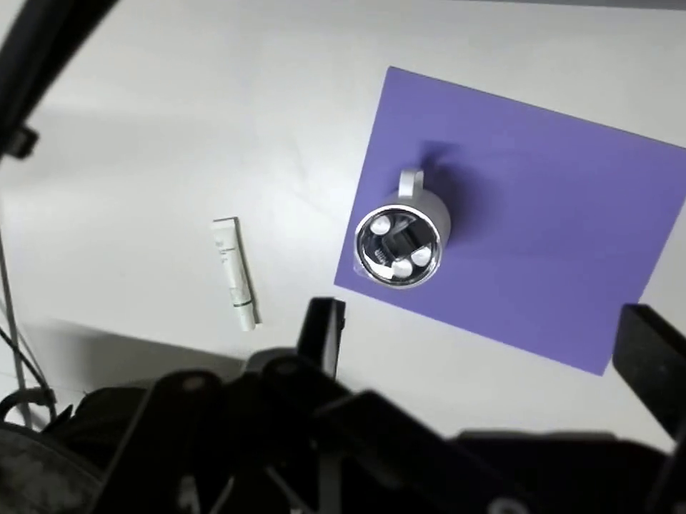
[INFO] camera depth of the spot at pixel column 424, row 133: 55.8 cm
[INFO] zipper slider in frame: nope
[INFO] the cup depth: 51.6 cm
